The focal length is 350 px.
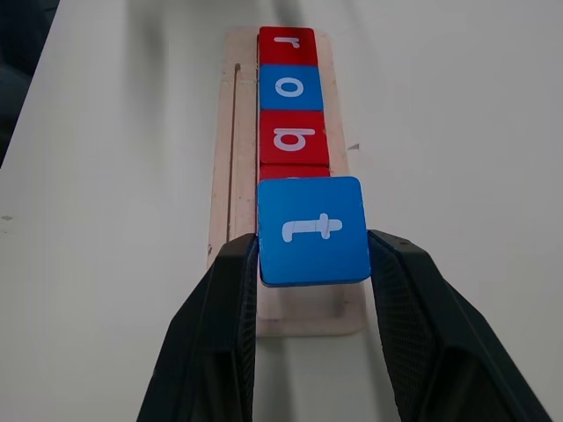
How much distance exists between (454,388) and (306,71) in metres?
0.15

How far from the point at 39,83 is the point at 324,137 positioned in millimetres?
157

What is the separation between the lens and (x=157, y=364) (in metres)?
0.06

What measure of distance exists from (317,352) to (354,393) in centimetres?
1.8

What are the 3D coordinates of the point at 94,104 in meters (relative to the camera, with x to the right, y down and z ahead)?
(-0.095, -0.055, 0.181)

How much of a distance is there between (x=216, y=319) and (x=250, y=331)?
0.01 meters

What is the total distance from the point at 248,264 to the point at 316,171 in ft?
0.25

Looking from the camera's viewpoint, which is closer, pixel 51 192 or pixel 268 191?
pixel 268 191

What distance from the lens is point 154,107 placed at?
18.0cm

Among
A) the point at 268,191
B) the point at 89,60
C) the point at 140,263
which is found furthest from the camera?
the point at 89,60

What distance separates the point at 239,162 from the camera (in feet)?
0.52

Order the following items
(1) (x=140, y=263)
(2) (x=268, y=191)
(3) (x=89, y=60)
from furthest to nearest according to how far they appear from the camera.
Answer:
(3) (x=89, y=60) → (1) (x=140, y=263) → (2) (x=268, y=191)

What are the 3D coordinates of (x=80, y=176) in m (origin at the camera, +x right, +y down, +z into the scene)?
(-0.091, -0.016, 0.161)

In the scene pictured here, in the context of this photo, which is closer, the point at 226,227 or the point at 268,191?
the point at 268,191

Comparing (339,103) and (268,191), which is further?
(339,103)

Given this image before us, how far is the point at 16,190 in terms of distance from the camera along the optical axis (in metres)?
0.16

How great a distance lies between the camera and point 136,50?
199 millimetres

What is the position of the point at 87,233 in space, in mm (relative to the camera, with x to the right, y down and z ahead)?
(-81, 10, 147)

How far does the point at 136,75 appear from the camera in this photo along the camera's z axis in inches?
7.50

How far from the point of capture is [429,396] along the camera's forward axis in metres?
0.06

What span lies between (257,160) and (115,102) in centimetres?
8.6

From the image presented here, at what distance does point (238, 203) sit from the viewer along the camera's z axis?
148 mm

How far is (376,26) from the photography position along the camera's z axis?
21.5 cm
